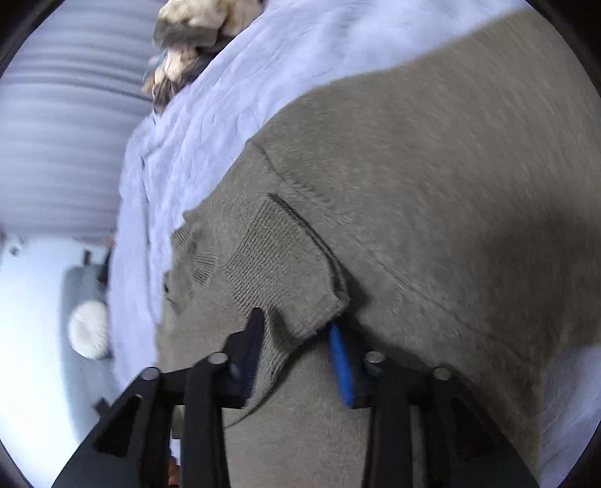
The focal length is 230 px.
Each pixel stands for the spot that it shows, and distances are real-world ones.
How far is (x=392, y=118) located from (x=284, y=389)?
0.145m

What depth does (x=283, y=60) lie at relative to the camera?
12.7cm

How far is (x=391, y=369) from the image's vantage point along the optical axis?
2.54 inches

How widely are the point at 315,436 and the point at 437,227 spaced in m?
0.118

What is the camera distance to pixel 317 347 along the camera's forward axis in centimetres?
10.3

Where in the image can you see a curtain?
(63, 131)

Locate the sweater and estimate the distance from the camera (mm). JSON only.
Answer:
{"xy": [431, 187], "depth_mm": 72}

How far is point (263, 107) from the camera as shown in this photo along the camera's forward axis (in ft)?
0.456

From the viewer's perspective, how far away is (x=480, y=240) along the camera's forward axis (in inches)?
2.36

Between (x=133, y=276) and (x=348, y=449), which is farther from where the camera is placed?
(x=133, y=276)

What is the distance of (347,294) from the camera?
0.305 feet

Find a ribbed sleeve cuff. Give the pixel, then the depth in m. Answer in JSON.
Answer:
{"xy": [278, 258], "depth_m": 0.120}

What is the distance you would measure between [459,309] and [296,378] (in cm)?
8.5

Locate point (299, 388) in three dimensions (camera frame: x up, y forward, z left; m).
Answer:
(-0.069, 0.106, -0.003)

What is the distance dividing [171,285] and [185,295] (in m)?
0.034

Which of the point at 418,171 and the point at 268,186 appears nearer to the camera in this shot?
the point at 418,171

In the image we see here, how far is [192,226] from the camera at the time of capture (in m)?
0.202

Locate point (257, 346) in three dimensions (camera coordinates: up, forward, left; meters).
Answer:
(-0.037, 0.088, 0.015)

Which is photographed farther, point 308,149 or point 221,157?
point 221,157

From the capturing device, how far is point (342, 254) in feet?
0.315
